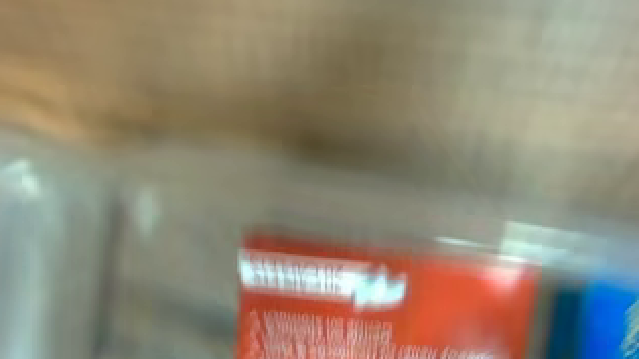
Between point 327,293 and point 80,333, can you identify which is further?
point 80,333

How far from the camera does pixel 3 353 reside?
20.9 cm

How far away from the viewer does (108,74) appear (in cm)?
19.3

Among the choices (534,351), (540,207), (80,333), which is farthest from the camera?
(80,333)

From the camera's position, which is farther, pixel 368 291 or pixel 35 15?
pixel 35 15

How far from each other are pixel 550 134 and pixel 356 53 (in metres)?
0.057

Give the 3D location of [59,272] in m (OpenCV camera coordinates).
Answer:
(-0.082, 0.030, 0.203)

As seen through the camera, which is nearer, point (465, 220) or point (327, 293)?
point (327, 293)

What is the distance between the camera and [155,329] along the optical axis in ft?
0.662

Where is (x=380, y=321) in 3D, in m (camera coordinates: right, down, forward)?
(0.014, 0.034, 0.156)

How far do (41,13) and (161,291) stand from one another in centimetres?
9.1

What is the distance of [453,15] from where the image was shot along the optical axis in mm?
181

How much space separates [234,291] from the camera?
197mm

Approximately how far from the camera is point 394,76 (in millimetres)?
184

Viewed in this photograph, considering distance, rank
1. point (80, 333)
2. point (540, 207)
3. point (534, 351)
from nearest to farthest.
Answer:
point (534, 351) < point (540, 207) < point (80, 333)

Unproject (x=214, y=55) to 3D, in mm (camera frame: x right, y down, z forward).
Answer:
(-31, -36, 189)

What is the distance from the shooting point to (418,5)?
0.181 metres

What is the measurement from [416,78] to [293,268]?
65 mm

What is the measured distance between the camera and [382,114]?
0.609ft

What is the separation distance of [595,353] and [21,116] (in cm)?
17.1

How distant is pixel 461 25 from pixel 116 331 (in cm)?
13.8

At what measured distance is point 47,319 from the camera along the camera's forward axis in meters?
0.206

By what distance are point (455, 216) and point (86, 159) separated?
0.111 meters
